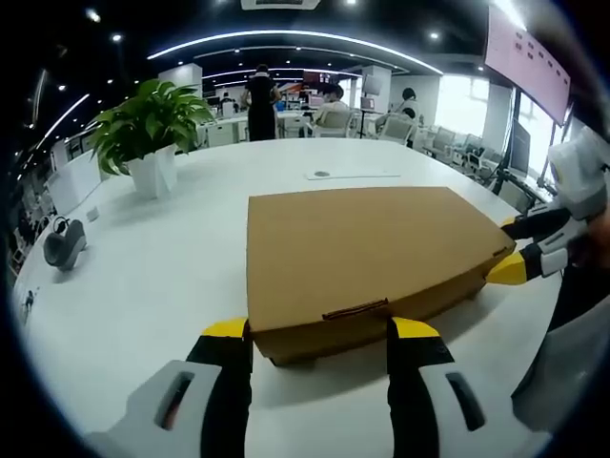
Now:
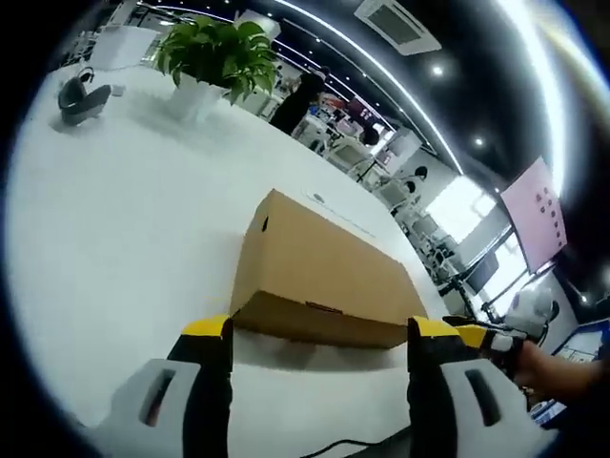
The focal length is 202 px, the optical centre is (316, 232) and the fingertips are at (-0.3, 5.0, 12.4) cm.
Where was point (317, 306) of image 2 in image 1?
[343, 313]
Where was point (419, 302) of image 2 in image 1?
[481, 217]
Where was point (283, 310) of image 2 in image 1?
[304, 336]
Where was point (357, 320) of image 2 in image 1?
[413, 296]
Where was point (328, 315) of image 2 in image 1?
[367, 313]
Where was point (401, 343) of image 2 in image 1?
[485, 283]
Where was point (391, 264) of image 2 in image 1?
[434, 193]
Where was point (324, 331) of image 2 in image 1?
[372, 329]
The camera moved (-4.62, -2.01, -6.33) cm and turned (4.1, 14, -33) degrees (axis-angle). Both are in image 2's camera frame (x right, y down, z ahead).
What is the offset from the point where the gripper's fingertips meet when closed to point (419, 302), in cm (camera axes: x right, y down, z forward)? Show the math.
Same point in image 1: (481, 217)
Lens distortion: too large to triangulate
Depth ≈ 29.9 cm
Right of the camera ≈ 17.9 cm
Down from the camera ≈ 12.2 cm
From the fingertips = (right, down, depth) - fingertips = (17.9, 12.2, 29.9) - (-0.3, 5.0, 12.4) = (18.2, 7.2, 17.5) cm
Is that point where the fingertips would close? no
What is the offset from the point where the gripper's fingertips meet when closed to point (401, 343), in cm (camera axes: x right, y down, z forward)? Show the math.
Same point in image 1: (485, 283)
Lens distortion: too large to triangulate
Depth ≈ 28.6 cm
Right of the camera ≈ 14.7 cm
Down from the camera ≈ 19.0 cm
From the fingertips = (right, down, depth) - fingertips = (14.7, 19.0, 28.6) - (-0.3, 5.0, 12.4) = (15.0, 14.0, 16.2) cm
Is that point where the fingertips would close? no
